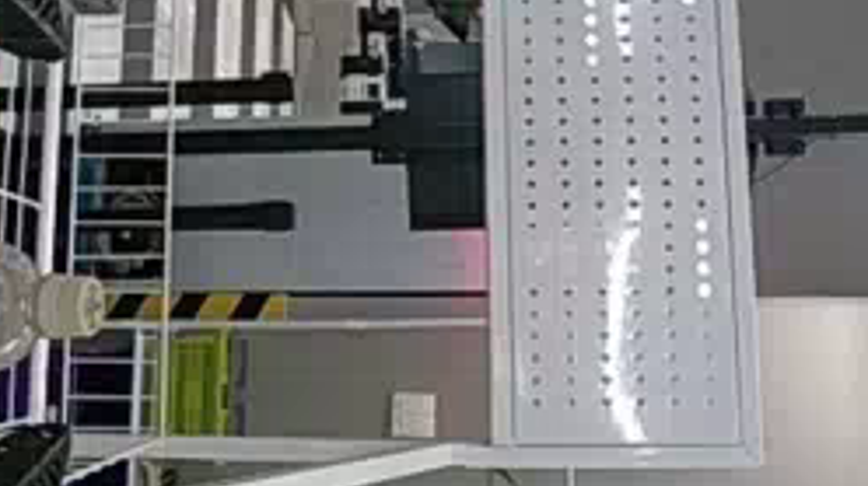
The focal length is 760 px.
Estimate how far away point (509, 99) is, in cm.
57.3
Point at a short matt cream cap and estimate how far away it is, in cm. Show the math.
Pixel: (71, 305)
Edge pixels: (36, 305), (103, 305)
Size in the image = 103 - 36 = 67 px
Real size ≈ 3.1 cm
Depth = focal length × real size / size in the image = 760 × 3.1 / 67 = 35.2 cm
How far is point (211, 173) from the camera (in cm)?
236.9
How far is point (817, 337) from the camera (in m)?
2.079
